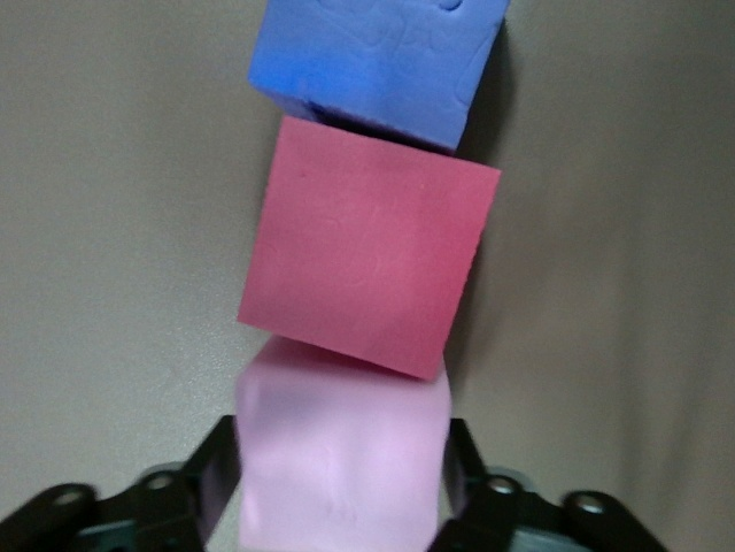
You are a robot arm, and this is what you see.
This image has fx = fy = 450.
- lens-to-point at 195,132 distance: 17.1 cm
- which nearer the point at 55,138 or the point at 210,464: The point at 210,464
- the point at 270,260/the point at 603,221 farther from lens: The point at 603,221
